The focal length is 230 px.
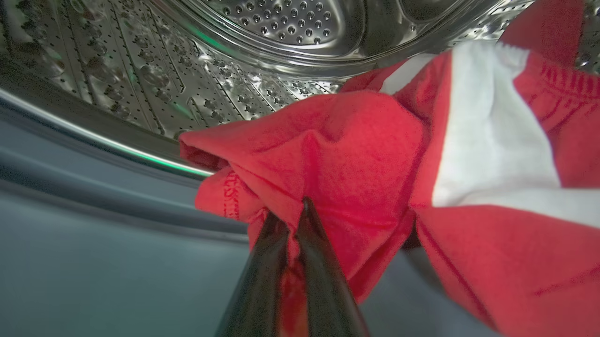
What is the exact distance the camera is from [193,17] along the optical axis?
0.281 meters

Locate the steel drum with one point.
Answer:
(281, 28)

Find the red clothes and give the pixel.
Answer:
(365,155)
